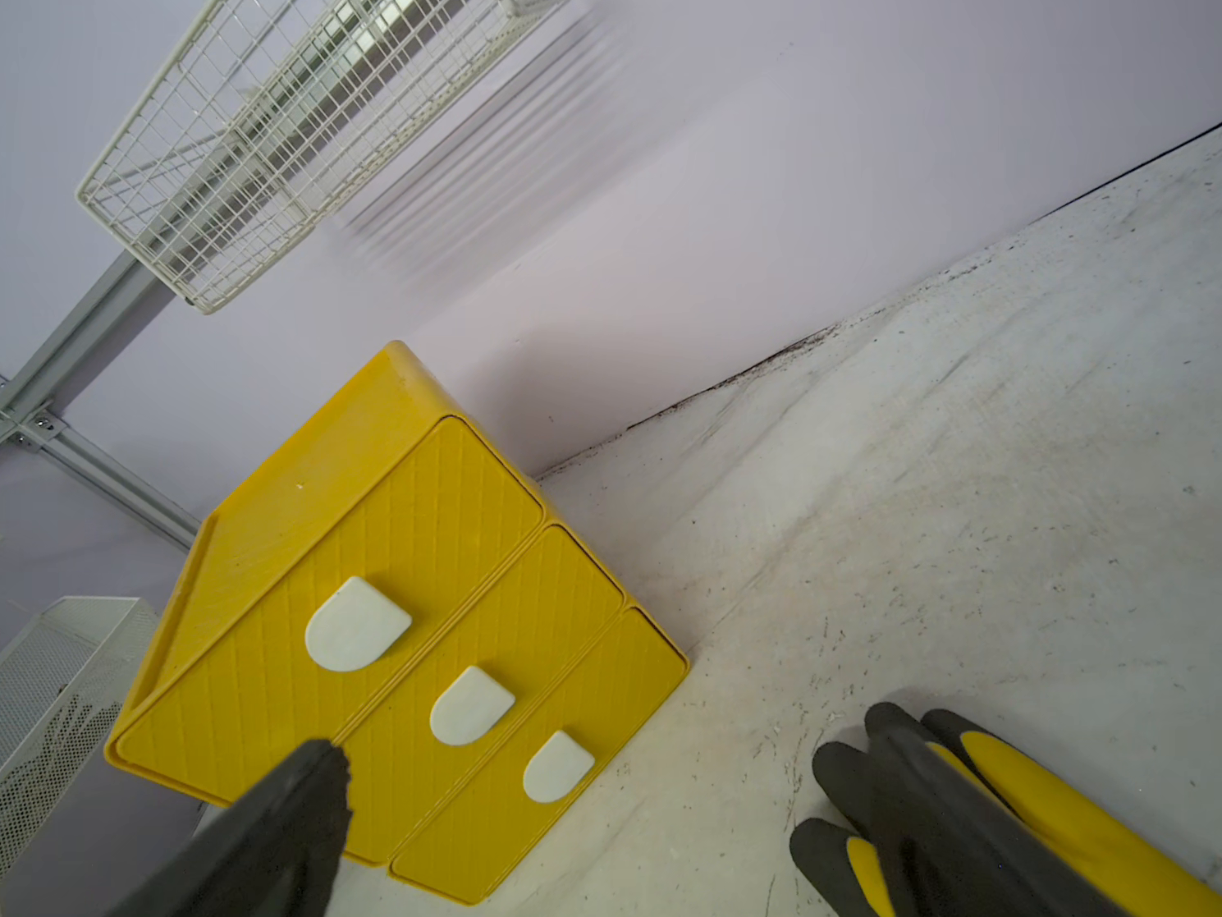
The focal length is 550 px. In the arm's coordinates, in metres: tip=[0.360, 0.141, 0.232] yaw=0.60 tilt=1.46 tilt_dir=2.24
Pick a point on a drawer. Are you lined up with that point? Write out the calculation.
Drawer: pixel (464, 852)
Where the gripper would land, going straight down: below the picture
Gap right in the picture ≈ -0.208 m
Gap up in the picture ≈ 0.088 m
Picture right, in the arm's axes = (cos(yaw), sin(yaw)) = (cos(0.60), sin(0.60)) = (0.825, 0.565)
Picture up, in the arm's axes = (-sin(yaw), cos(yaw)) = (-0.565, 0.825)
Move = gap right × picture right + gap up × picture up = -0.208 × (0.825, 0.565) + 0.088 × (-0.565, 0.825) = (-0.221, -0.045) m
New position = tip + move = (0.360, 0.141) + (-0.221, -0.045) = (0.139, 0.096) m
Distance to move = √((-0.221)² + (-0.045)²) = 0.226 m
Lined up (within 0.02 m)? 0.226 ≥ 0.02, so no
